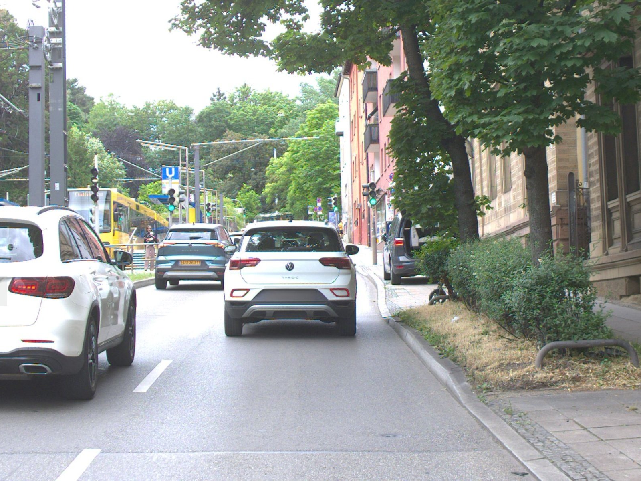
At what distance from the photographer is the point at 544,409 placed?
35.6 ft

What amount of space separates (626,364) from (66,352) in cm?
493

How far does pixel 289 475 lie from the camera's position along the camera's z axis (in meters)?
8.35

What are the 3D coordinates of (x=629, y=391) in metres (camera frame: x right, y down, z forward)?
(2.56, 1.25, 11.42)

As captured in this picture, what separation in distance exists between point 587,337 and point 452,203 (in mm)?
8565

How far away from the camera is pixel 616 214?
74.6 feet

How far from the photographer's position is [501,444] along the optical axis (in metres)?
9.63

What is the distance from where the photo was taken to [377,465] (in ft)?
28.9

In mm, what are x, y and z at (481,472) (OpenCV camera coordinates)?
(1007, 1443, 8617)

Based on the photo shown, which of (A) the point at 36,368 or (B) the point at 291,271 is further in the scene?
(B) the point at 291,271

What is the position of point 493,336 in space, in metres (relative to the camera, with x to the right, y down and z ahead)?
(1.93, 1.07, 15.39)

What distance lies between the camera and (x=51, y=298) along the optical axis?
33.8 ft

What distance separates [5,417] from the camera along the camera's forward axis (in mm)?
10573

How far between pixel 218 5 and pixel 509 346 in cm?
794

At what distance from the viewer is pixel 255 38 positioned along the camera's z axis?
67.5 feet

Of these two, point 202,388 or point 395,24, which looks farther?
point 395,24

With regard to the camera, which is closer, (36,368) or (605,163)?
(36,368)

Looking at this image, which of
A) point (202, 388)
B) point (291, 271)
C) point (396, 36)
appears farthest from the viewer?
point (396, 36)

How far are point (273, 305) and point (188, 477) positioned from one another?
29.4 feet

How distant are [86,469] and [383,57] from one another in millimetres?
14071

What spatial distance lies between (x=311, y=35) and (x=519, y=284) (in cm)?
1024

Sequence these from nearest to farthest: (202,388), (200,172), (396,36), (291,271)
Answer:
(202,388), (291,271), (396,36), (200,172)

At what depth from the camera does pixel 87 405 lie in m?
10.7
